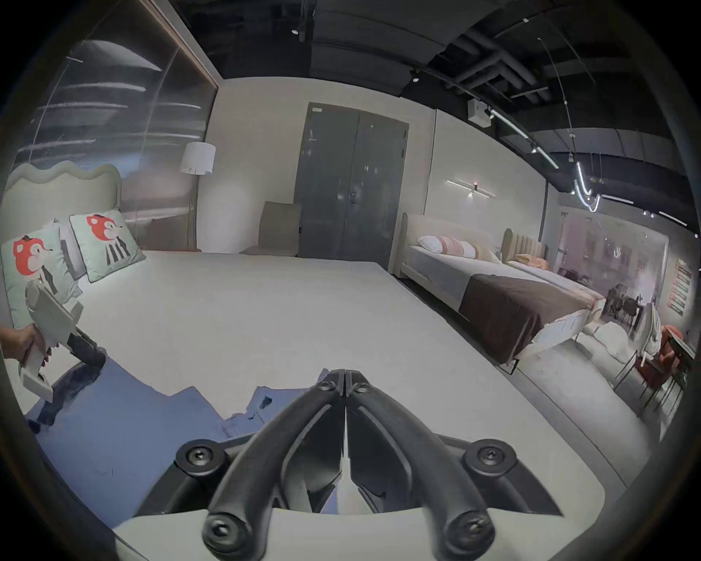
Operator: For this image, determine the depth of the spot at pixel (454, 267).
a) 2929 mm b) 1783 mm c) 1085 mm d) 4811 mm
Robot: b) 1783 mm
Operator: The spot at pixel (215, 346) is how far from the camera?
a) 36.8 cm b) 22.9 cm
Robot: a) 36.8 cm
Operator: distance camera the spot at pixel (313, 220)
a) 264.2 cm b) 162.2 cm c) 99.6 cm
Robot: a) 264.2 cm
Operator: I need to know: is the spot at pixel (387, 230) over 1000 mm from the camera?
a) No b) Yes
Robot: b) Yes
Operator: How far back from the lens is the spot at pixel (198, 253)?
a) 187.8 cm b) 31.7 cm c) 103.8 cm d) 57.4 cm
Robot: c) 103.8 cm
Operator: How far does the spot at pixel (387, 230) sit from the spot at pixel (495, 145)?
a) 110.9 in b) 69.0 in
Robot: a) 110.9 in
